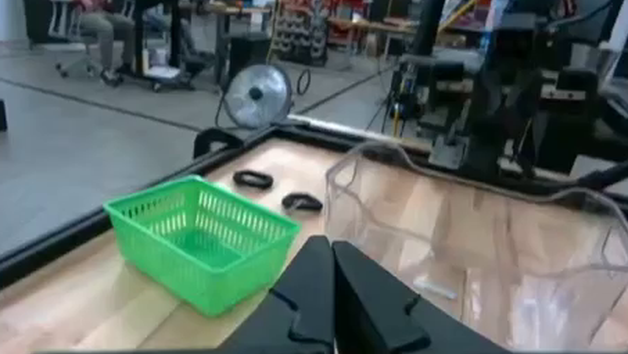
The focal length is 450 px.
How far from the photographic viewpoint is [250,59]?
3.60 metres

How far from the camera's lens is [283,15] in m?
4.01

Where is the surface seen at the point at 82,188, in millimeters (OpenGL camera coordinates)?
(-1093, -52, -2063)

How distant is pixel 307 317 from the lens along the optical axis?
0.07 metres

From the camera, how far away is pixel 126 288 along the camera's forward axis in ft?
1.28

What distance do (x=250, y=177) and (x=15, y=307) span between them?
0.36 m

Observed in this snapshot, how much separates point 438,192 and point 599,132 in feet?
1.49

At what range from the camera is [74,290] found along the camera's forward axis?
0.38m

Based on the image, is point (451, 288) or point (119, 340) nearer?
point (119, 340)

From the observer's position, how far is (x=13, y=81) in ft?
11.46

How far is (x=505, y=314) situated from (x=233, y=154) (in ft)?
1.50

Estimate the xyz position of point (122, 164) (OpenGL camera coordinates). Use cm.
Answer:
(-102.1, 6.7, -234.7)

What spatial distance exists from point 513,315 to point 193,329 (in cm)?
27.6

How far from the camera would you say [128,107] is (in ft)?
10.56

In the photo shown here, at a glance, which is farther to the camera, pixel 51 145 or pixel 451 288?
pixel 51 145

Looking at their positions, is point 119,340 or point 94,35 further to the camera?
point 94,35

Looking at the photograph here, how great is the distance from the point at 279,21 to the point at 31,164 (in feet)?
8.18

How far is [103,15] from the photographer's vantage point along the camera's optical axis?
3591mm

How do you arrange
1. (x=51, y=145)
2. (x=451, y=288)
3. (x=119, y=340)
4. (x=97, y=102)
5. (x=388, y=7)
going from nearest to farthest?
1. (x=119, y=340)
2. (x=451, y=288)
3. (x=51, y=145)
4. (x=97, y=102)
5. (x=388, y=7)

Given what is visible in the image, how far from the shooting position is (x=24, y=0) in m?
4.07

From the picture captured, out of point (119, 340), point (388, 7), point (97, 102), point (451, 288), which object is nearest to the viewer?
point (119, 340)

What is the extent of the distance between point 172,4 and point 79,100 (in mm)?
1045

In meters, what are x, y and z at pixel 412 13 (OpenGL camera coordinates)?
(0.870, 1.454, -4.028)
